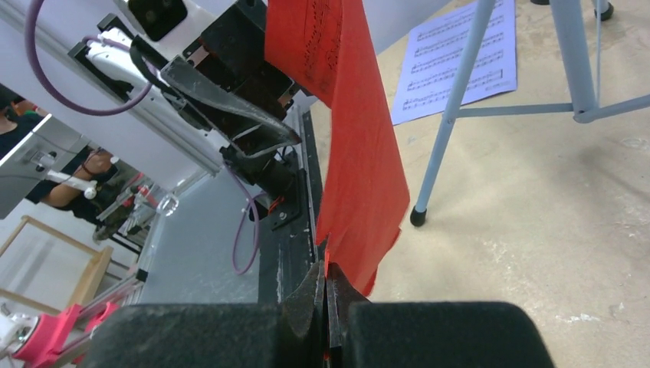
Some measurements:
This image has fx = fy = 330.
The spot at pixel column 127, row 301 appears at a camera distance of 84.0 cm.
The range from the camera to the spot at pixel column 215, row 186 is 90.8 cm.
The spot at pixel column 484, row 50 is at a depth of 56.0 cm.
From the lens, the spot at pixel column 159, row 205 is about 100.7 cm away.
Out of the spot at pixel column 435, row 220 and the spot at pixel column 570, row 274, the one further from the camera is the spot at pixel column 435, row 220.
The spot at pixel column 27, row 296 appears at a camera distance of 210.2 cm.
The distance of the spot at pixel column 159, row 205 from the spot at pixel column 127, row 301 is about 29.1 cm.
